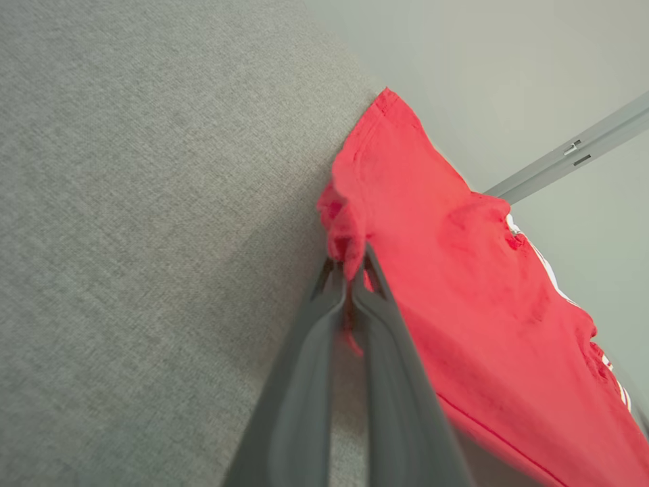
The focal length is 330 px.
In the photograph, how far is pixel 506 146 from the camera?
69.5 centimetres

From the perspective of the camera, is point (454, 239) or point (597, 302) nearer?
point (454, 239)

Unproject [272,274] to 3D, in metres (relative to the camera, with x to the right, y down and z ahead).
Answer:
(-0.025, 0.015, 0.161)

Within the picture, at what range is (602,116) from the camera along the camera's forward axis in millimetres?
604

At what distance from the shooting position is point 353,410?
0.515 feet

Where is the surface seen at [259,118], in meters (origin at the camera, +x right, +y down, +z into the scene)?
(-0.040, -0.078, 0.202)

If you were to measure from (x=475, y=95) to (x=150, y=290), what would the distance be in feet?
2.370

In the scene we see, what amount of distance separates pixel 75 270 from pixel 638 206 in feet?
3.199

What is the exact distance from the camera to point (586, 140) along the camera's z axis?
25.30 inches

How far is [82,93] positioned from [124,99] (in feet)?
0.053

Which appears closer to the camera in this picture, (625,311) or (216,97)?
(216,97)

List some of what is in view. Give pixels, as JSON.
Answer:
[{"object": "red cloth", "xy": [344, 237]}]

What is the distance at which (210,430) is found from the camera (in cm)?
12.3

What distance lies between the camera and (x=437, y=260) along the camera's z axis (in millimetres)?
244

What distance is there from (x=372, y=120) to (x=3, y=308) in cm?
27.1

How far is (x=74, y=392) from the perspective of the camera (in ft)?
0.349

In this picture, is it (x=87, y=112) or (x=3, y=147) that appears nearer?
(x=3, y=147)

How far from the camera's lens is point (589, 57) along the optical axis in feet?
1.819
